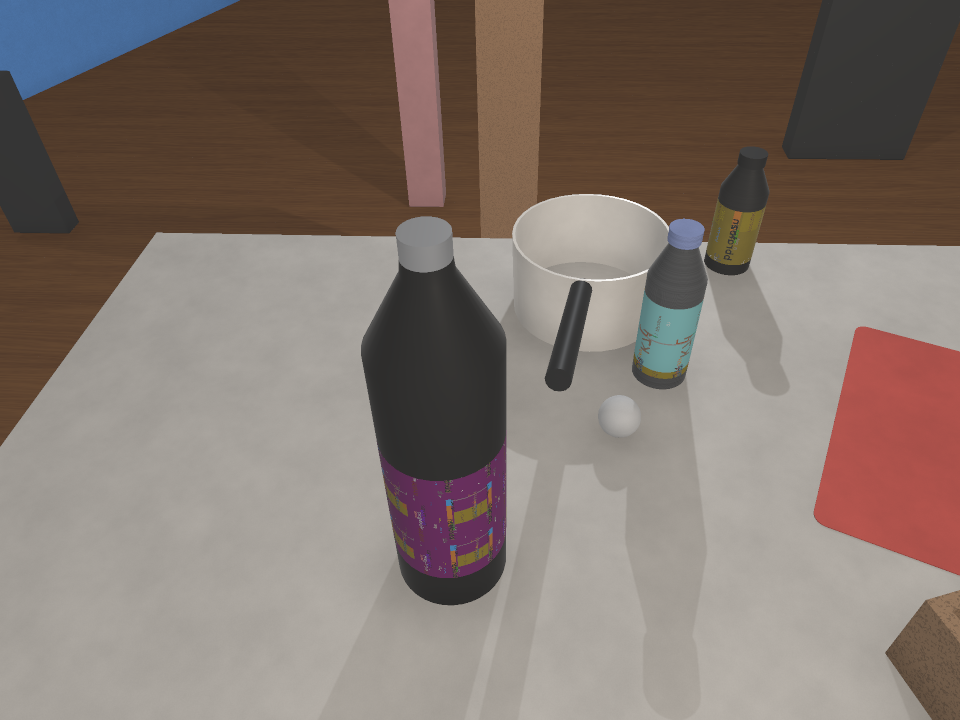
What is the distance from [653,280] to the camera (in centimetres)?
65.7

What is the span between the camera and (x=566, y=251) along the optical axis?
34.49 inches

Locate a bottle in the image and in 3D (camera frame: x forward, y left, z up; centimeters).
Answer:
(738, 214), at (81.2, -29.2, 16.4)

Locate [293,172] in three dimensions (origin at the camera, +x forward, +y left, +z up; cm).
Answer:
(268.3, 69.6, 70.0)

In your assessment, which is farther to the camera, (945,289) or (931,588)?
(945,289)

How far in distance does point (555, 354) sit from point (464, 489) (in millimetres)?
171

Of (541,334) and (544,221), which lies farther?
(544,221)

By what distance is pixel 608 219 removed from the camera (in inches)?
33.17

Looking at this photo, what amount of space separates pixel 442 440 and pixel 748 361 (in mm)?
449

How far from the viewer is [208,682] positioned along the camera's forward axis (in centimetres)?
51.9

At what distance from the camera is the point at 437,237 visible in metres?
0.376

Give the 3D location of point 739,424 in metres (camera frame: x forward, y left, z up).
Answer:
(0.690, -0.249, -0.062)

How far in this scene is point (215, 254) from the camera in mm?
927

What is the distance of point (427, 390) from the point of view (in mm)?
401

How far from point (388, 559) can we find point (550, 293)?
0.311 meters

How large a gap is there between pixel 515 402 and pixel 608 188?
6.494 feet

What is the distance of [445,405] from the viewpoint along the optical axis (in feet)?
1.341

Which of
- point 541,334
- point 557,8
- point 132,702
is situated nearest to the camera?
point 132,702

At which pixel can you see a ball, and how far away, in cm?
(619, 416), 65.5 cm
